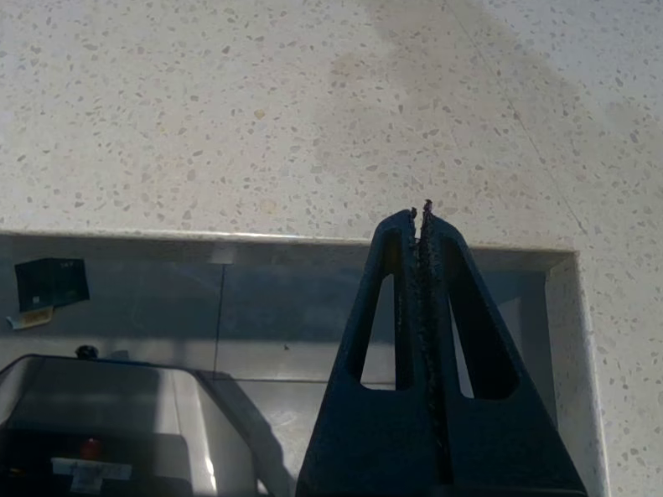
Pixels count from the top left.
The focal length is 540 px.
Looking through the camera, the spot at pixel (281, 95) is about 262 millimeters away.
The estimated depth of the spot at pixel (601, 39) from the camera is 279 millimeters.
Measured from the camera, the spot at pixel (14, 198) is 243 millimeters away.
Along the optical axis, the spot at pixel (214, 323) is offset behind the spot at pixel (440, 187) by 831 millimeters.
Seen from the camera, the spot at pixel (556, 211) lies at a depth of 247 millimeters.
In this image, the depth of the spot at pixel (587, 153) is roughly 257 millimeters.
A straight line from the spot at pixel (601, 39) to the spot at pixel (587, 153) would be 70 millimeters long.
